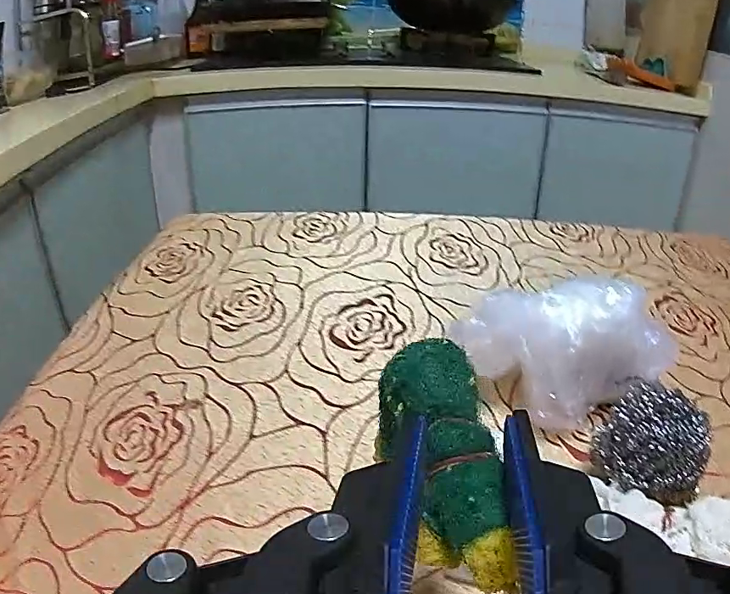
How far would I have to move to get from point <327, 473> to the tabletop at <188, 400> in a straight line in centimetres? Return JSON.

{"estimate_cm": 10.5}

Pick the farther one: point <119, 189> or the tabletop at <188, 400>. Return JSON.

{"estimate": "point <119, 189>"}

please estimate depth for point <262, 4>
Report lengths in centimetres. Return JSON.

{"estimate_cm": 96.7}

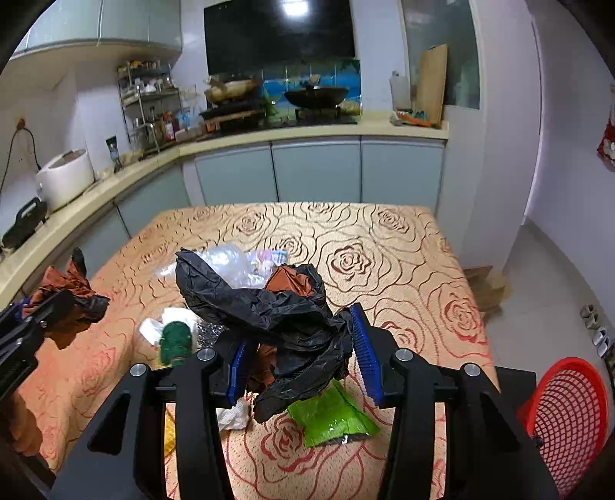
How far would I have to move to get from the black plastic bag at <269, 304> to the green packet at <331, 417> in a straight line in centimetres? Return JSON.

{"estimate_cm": 11.9}

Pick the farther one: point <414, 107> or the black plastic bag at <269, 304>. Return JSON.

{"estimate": "point <414, 107>"}

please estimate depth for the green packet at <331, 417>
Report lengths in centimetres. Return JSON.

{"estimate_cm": 14.1}

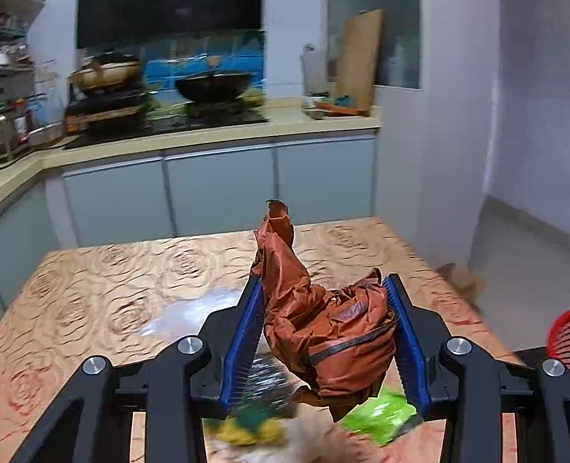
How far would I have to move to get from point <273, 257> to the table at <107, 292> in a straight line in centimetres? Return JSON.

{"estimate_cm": 40.3}

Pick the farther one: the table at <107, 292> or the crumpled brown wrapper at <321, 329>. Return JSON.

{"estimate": "table"}

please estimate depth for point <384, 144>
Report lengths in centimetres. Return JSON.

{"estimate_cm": 109.1}

